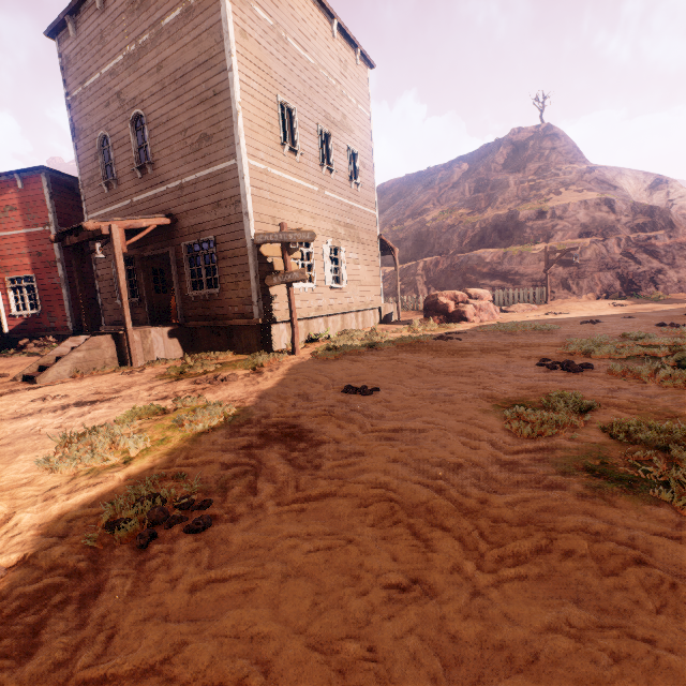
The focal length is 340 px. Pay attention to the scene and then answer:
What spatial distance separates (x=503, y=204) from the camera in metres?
32.6

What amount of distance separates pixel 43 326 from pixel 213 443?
14.8 meters

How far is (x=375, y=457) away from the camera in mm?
3145

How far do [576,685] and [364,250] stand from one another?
554 inches

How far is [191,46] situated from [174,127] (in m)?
1.94

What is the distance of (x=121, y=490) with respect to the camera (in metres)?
2.89

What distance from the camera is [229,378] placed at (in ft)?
21.3

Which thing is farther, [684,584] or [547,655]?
[684,584]

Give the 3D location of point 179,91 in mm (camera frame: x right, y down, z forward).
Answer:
(-4416, -6790, 9266)

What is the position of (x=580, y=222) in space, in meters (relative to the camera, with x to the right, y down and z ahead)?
(16.18, -8.22, 23.38)

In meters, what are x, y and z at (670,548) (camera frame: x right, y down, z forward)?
(1.76, 1.11, 1.85)

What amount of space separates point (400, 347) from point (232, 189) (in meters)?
5.93

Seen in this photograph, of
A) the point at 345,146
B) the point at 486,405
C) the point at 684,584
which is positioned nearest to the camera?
the point at 684,584

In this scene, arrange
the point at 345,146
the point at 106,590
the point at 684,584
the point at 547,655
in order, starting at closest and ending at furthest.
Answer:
the point at 547,655, the point at 684,584, the point at 106,590, the point at 345,146

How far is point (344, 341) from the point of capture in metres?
9.59

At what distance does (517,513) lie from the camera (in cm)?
224

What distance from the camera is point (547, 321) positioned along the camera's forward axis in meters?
11.9

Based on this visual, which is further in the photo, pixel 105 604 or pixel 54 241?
pixel 54 241

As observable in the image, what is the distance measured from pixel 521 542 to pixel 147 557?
2218 mm

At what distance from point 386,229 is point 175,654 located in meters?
42.4

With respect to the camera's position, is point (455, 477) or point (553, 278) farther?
point (553, 278)

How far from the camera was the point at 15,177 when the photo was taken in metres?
13.0

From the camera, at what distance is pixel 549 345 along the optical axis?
25.2 feet
